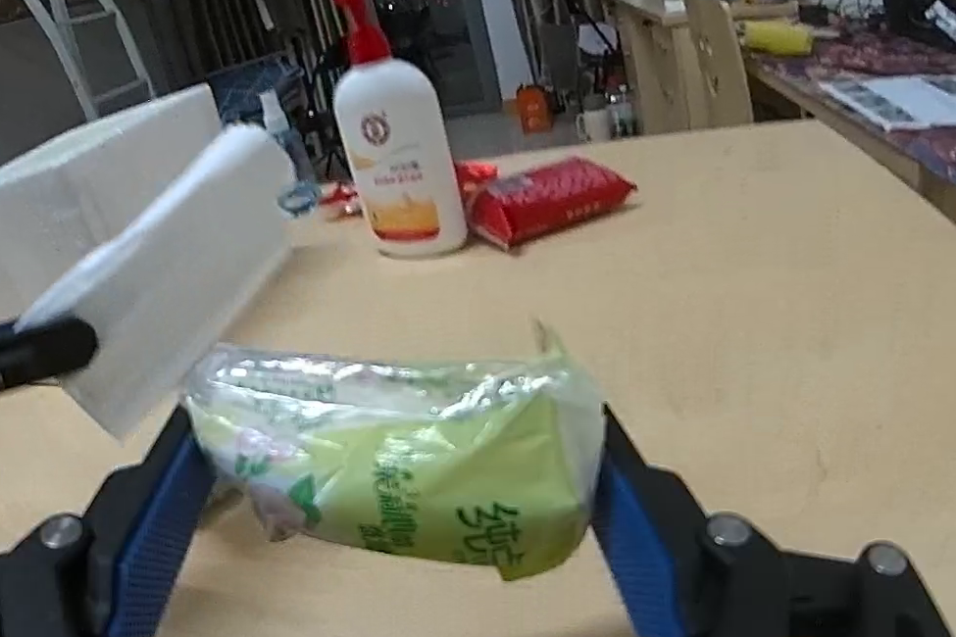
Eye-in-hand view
Which is bigger in real life, the red pump or the red packet? -> The red pump
I need the red pump at the tall white foam box seen at (96, 156). Do I move it left or right in the picture? -> Left
To get to the tall white foam box seen at (96, 156), must the green plastic tissue pack move right or left in the picture? -> Left
Toward which side of the frame must the red packet be moved to get to the red pump? Say left or right. -> Left
Image-space vertical direction needed to move the tall white foam box seen at (96, 156) onto the green plastic tissue pack: up or down? -> Down
would the green plastic tissue pack travel farther from the camera or closer to it on its way to the red packet? -> Farther
To get the green plastic tissue pack to the red pump, which way does it have to go in the frame: down or up? -> Up
Which way, closer to the camera or farther from it, must the tall white foam box seen at (96, 156) be carried to arrive at the green plastic tissue pack? -> Closer
